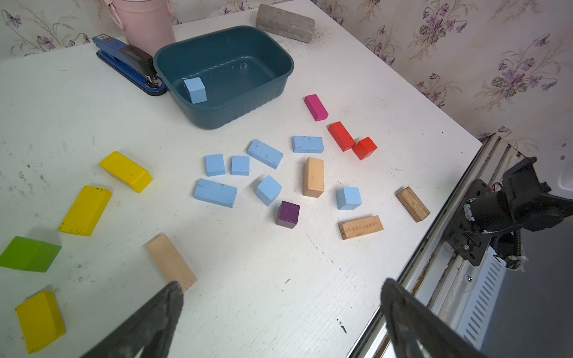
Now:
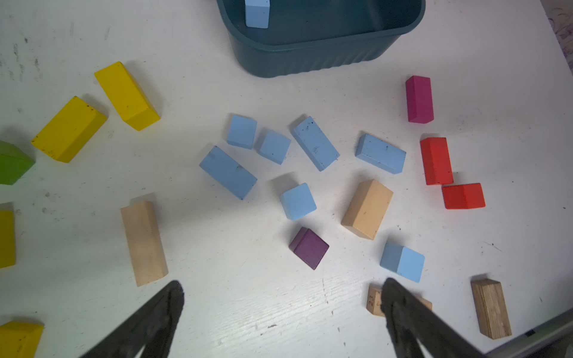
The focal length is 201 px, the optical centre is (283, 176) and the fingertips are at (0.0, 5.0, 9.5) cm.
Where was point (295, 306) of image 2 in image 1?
[297, 260]
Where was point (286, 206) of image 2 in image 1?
[263, 196]
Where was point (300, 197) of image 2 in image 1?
[269, 184]
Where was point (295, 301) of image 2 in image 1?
[295, 256]
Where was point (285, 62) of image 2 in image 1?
[226, 114]
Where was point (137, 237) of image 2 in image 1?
[165, 260]
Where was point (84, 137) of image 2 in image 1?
[99, 212]
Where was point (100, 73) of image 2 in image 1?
[103, 162]
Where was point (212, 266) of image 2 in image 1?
[228, 260]
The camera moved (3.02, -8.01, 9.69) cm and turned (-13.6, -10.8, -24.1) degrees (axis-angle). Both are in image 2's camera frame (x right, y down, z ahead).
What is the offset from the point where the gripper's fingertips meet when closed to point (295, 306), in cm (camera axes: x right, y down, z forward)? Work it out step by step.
Same point in image 1: (297, 260)
Lens distortion: small
With the camera's turn undone = (297, 260) rotated by (13.6, 10.8, 24.1) degrees = (308, 216)
Shift in y = 216 - 306 = -90 px
Pixels from centre = 216 - 176 = 40 px
Depth = (focal length × move down - pixels from centre × move ahead) / shift = (201 × (-8.01) - 40 × 9.69) / (-90) = (-1610.01 - 387.6) / (-90) = -1997.61 / (-90) = 22.2 cm
Right of the camera ≈ 1.4 cm
Down from the camera ≈ 13.5 cm
From the fingertips = (right, down, depth) - fingertips = (1.4, 13.5, 22.2) - (0.0, 5.0, 9.5) = (1.4, 8.5, 12.7) cm
Between the fingers? no
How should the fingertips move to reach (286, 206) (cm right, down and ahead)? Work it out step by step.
Same point in image 1: (263, 196)
Lens distortion: small
With the camera's turn undone = (263, 196) rotated by (13.6, 10.8, 24.1) degrees = (304, 147)
Shift in y = 147 - 206 = -59 px
Pixels from centre = 147 - 176 = -29 px
Depth = (focal length × move down - pixels from centre × move ahead) / shift = (201 × (-8.01) - (-29) × 9.69) / (-59) = (-1610.01 - (-281.01)) / (-59) = -1329 / (-59) = 22.5 cm
Right of the camera ≈ 0.4 cm
Down from the camera ≈ 3.2 cm
From the fingertips = (right, down, depth) - fingertips = (0.4, 3.2, 22.5) - (0.0, 5.0, 9.5) = (0.4, -1.8, 13.0) cm
Between the fingers? no
